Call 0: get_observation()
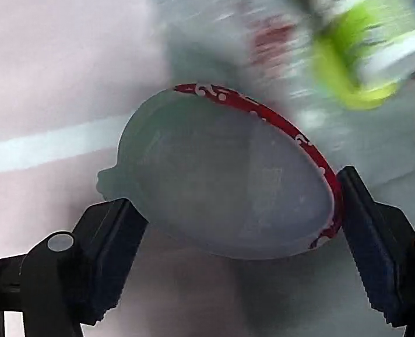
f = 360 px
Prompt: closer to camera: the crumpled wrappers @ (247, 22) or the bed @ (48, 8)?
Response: The crumpled wrappers

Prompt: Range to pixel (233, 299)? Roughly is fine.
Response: ~16cm

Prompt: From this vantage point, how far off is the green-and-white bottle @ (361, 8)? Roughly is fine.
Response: ~15cm

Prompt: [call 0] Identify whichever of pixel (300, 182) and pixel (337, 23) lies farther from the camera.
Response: Pixel (337, 23)

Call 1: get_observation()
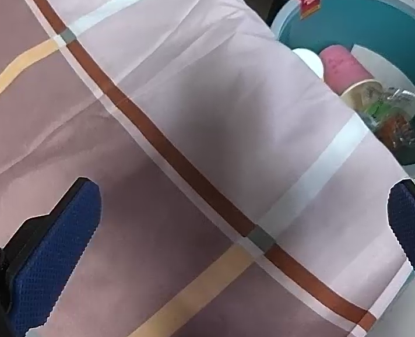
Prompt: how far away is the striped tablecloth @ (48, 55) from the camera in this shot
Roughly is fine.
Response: ~24cm

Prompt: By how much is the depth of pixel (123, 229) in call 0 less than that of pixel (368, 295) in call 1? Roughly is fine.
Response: 9cm

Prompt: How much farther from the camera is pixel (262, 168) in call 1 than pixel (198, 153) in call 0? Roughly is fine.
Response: 9cm

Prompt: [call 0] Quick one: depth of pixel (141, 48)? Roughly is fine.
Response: ~19cm

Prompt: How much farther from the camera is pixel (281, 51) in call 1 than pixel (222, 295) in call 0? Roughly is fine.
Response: 8cm

